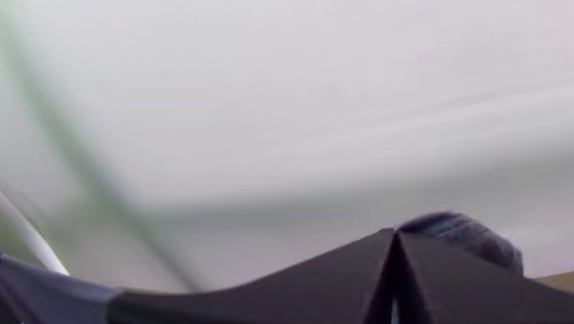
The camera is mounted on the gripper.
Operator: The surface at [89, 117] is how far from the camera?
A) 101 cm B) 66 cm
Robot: B
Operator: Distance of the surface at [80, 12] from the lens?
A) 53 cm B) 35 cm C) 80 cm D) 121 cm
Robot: A
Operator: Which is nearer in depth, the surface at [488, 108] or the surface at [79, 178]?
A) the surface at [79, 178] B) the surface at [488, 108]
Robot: B
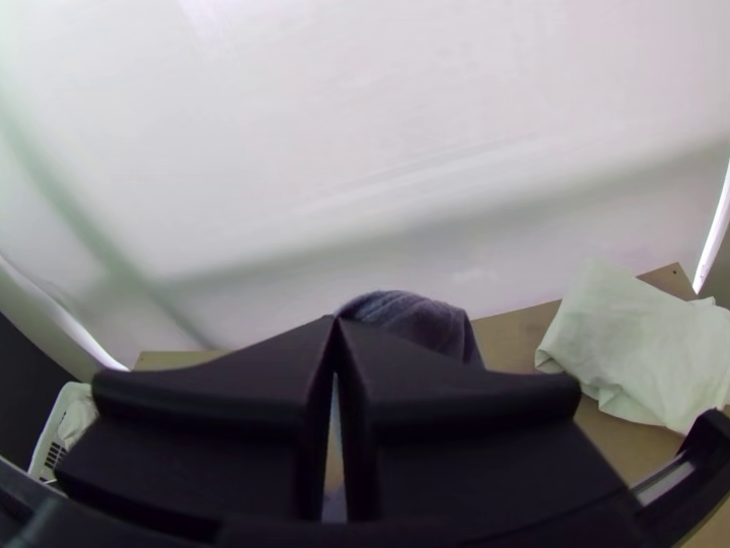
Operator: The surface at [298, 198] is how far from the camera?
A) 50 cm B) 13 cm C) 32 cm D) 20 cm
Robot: A
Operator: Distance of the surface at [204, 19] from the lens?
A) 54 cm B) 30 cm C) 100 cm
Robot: B
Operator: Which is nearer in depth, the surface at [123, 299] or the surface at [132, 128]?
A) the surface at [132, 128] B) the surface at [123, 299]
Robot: A
